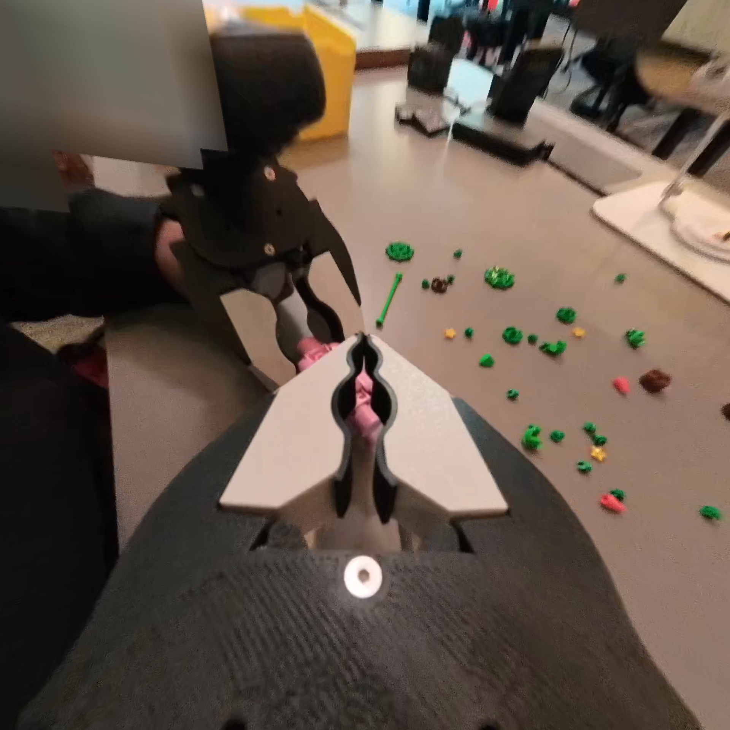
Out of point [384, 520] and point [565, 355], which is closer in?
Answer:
Point [384, 520].
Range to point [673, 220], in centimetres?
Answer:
37.1 cm.
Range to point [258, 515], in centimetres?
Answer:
6.3 cm.
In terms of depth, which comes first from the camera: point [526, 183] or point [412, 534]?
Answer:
Point [412, 534].
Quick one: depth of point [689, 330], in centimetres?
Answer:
28.1 cm.
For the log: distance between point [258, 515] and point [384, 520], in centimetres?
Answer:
3.4 cm.
